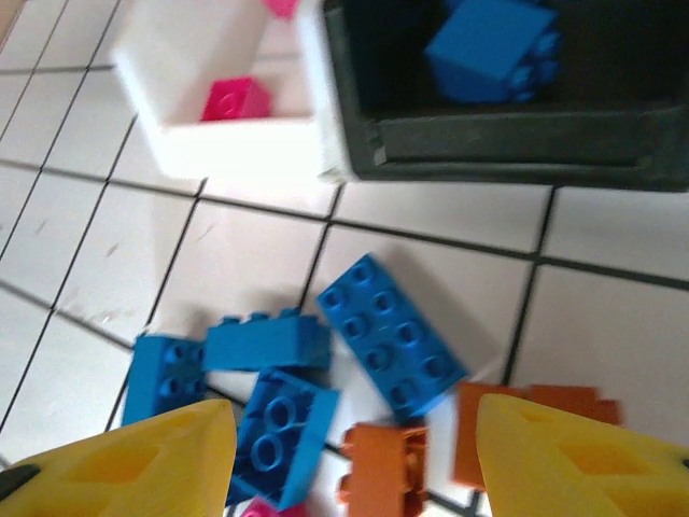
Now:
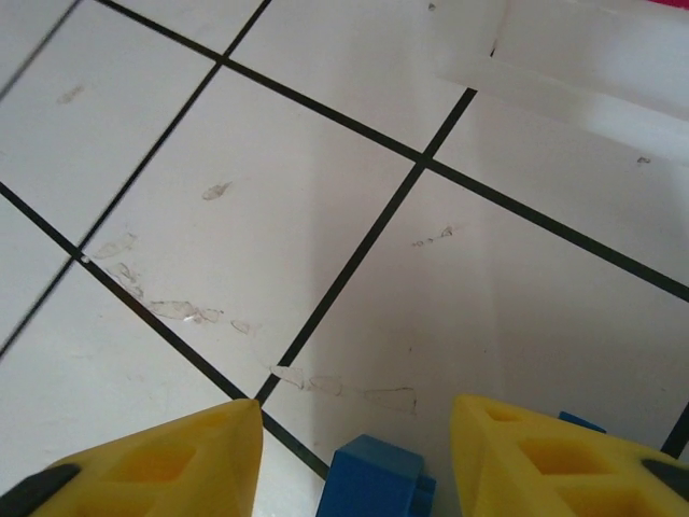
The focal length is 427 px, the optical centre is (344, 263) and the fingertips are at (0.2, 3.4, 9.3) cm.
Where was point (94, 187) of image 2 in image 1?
[56, 271]
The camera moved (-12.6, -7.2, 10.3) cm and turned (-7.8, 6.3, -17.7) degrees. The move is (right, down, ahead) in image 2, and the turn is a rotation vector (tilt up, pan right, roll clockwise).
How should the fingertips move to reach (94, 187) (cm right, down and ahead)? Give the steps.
In image 1: (56, 271)
Lens distortion: small
Without the rotation = (56, 271) rotated by (7.8, -6.3, 17.7) degrees = (-3, 106)
Shift in x = -3 - 94 = -97 px
Pixels from centre = -3 - 344 = -347 px
Depth = (focal length * move right - pixels from centre * move ahead) / shift = (427 * (-12.6) - (-347) * 10.3) / (-97) = (-5380.2 - (-3574.1)) / (-97) = -1806.1 / (-97) = 18.6 cm
Right of the camera ≈ -11.0 cm
Down from the camera ≈ -3.3 cm
Offset = (right, down, depth) - fingertips = (-11.0, -3.3, 18.6) - (0.2, 3.4, 9.3) = (-11.2, -6.7, 9.3) cm
If I closed now, would that point be between the fingertips? no
